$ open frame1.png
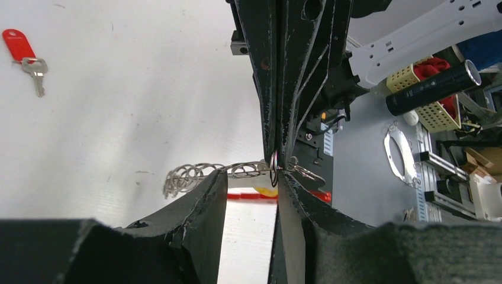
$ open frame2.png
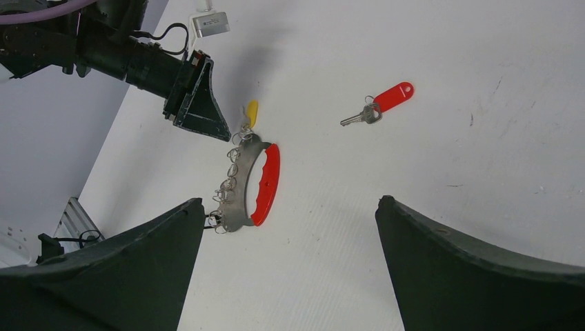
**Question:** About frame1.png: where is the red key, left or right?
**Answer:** Left.

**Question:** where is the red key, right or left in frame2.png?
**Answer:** Right.

